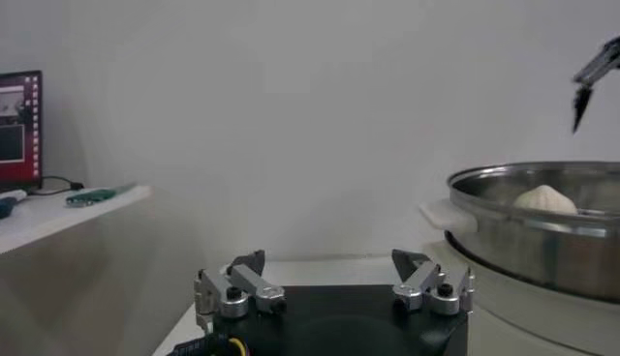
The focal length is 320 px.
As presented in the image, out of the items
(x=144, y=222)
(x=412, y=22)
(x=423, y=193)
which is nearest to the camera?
(x=412, y=22)

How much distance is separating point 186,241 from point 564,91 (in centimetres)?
87.3

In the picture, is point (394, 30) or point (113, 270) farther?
point (113, 270)

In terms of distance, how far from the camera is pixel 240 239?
747 mm

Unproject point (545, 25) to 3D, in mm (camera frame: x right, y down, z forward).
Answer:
(446, -298, 604)

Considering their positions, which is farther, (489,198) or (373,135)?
(373,135)

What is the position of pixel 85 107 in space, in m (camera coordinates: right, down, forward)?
(-0.518, -0.167, 0.718)

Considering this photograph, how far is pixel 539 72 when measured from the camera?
620 millimetres

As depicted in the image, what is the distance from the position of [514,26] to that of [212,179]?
2.281ft

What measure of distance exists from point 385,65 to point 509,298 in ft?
1.584

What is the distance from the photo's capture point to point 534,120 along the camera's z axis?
2.092 ft

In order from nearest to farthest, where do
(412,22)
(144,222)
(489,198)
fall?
(489,198) → (412,22) → (144,222)

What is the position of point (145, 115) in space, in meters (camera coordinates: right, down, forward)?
(-0.375, -0.146, 0.708)

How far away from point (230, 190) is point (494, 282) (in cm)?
55.4

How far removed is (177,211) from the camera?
747 millimetres

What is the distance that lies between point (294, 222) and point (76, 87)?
58.2 cm

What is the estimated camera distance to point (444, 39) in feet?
2.052

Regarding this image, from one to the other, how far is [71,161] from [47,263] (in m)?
0.287

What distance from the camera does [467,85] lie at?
63.7 cm

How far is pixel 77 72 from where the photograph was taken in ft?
2.311

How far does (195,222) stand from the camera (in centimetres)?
74.9

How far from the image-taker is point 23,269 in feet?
2.681
